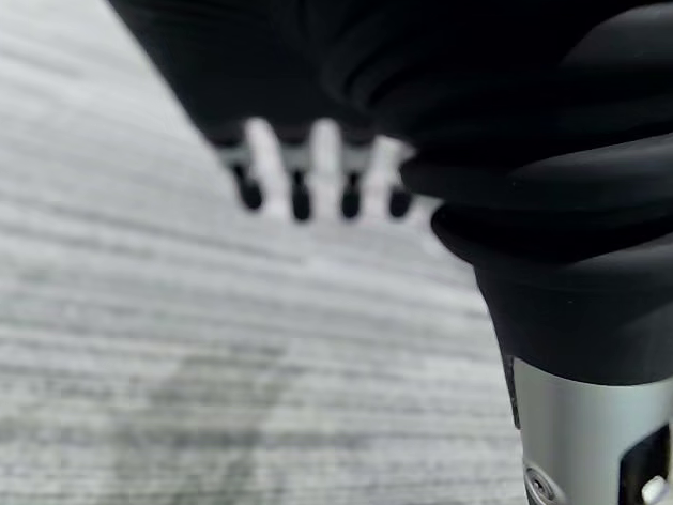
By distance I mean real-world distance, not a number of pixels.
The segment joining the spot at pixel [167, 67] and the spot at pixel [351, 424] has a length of 25.7 centimeters.
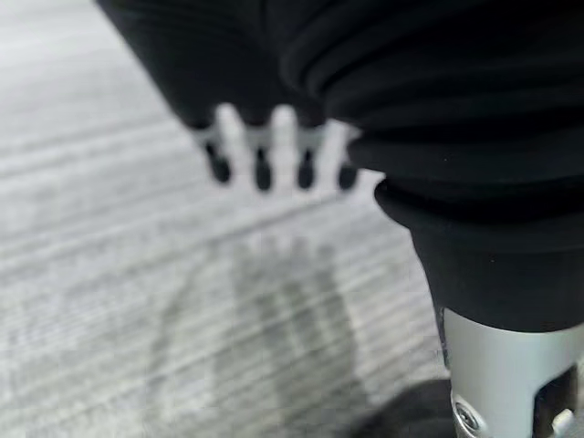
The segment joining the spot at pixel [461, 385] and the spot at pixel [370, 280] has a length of 14.3 centimeters.
